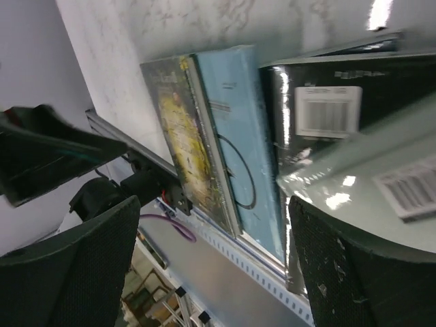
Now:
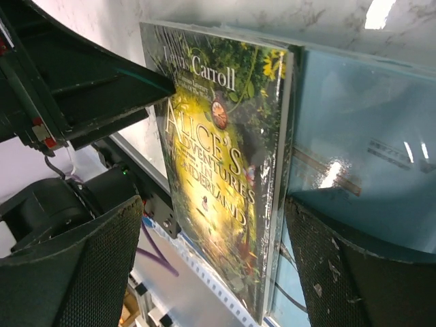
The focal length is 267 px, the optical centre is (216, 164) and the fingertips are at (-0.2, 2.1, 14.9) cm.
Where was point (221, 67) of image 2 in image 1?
[170, 73]
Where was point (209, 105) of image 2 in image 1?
[172, 96]
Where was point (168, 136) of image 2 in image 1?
[165, 128]
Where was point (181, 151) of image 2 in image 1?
[171, 134]
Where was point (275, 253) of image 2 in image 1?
[224, 174]
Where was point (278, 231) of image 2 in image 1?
[221, 159]
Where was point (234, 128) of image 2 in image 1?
[182, 102]
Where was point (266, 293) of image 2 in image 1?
[230, 207]
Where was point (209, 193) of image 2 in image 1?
[188, 153]
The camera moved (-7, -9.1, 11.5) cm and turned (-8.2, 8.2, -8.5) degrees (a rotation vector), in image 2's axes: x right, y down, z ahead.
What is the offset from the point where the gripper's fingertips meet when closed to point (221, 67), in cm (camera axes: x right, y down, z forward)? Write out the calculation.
Match in image 1: (170, 73)
Lens distortion: small
Without the rotation = (170, 73) rotated by (8.2, -8.2, 8.5) degrees = (144, 14)
Shift in x = 144 - 221 = -77 px
Pixels from centre = 144 - 216 = -72 px
Depth = (focal length · move right - pixels from centre · move ahead) / shift = (267 · (-7) - (-72) · 11.5) / (-77) = (-1869 - (-828)) / (-77) = -1041 / (-77) = 13.5 cm
Right of the camera = (x - centre x) · depth / focal length = (221 - 216) · 13.5 / 267 = 0.3 cm
Down from the camera = (y - centre y) · depth / focal length = (67 - 164) · 13.5 / 267 = -4.9 cm
From the fingertips = (right, down, depth) - fingertips = (0.3, -4.9, 13.5) - (-0.2, 2.1, 14.9) = (0.5, -7.0, -1.4) cm
Between the fingers? no
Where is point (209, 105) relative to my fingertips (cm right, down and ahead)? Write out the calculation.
Match in image 1: (172, 96)
Lens distortion: small
Without the rotation = (172, 96) rotated by (8.2, -8.2, 8.5) degrees = (143, 41)
Shift in x = 143 - 209 = -66 px
Pixels from centre = 143 - 216 = -73 px
Depth = (focal length · move right - pixels from centre · move ahead) / shift = (267 · (-7) - (-73) · 11.5) / (-66) = (-1869 - (-839.5)) / (-66) = -1029.5 / (-66) = 15.6 cm
Right of the camera = (x - centre x) · depth / focal length = (209 - 216) · 15.6 / 267 = -0.4 cm
Down from the camera = (y - centre y) · depth / focal length = (105 - 164) · 15.6 / 267 = -3.4 cm
From the fingertips = (right, down, depth) - fingertips = (-0.4, -3.4, 15.6) - (-0.2, 2.1, 14.9) = (-0.2, -5.5, 0.7) cm
Between the fingers? no
